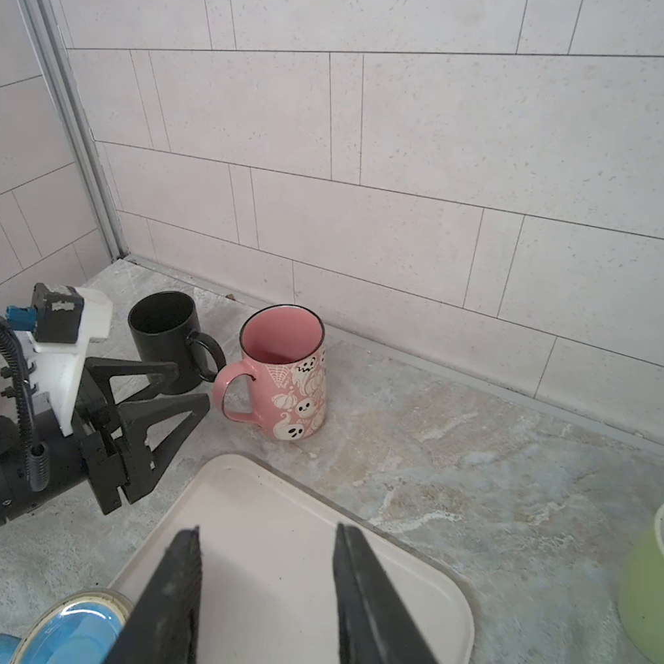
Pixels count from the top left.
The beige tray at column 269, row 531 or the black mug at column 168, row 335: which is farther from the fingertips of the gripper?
black mug
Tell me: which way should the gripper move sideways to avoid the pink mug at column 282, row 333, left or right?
left
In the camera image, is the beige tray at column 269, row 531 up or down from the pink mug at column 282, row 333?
down
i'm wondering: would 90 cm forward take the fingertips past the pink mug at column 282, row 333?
Yes
